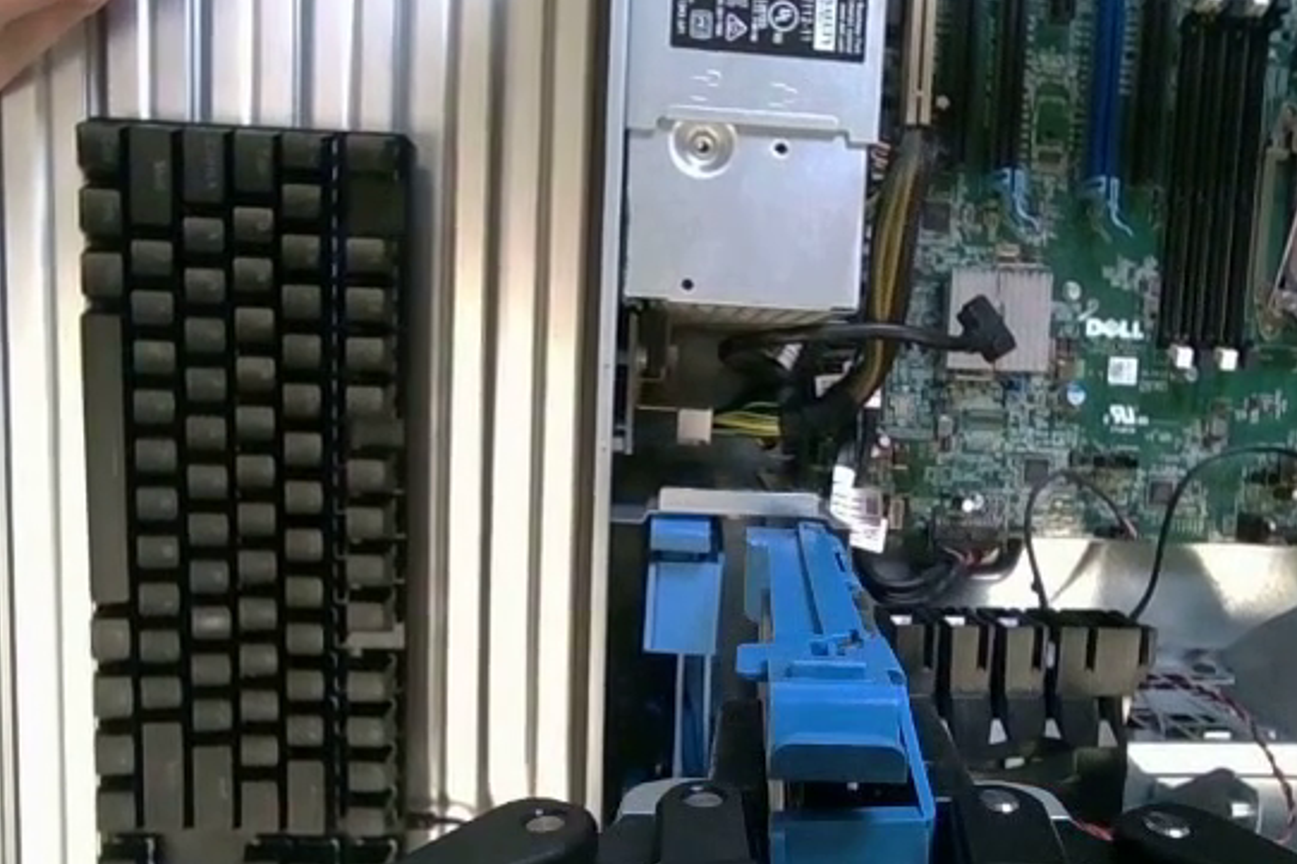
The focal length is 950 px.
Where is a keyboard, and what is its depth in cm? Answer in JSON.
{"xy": [242, 532], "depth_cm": 37.4}
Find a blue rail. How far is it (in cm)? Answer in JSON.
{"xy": [833, 712], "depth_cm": 12.6}
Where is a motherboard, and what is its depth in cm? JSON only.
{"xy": [1185, 245], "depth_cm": 41.0}
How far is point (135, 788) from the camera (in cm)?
38.4
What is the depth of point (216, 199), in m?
0.360
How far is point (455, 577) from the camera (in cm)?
41.0
